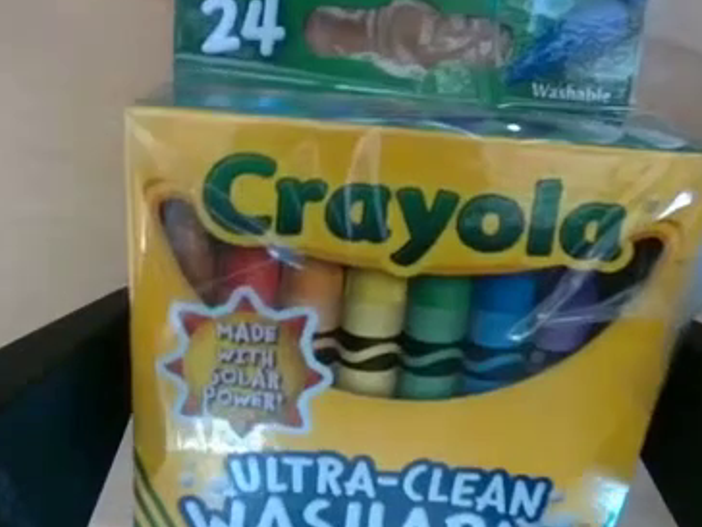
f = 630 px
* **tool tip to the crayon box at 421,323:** 1.4 in
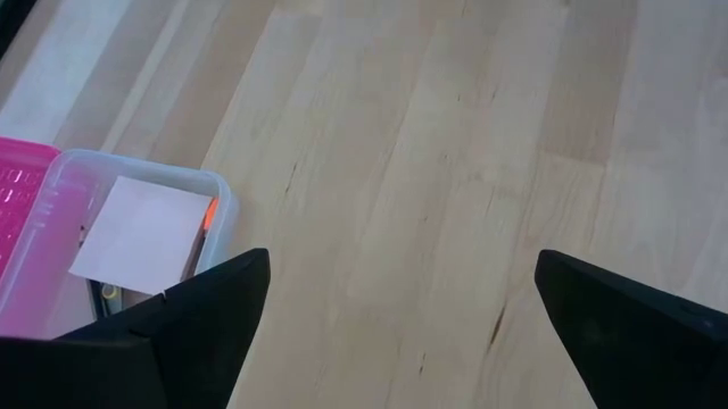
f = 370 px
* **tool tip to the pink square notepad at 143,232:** 9.0 in
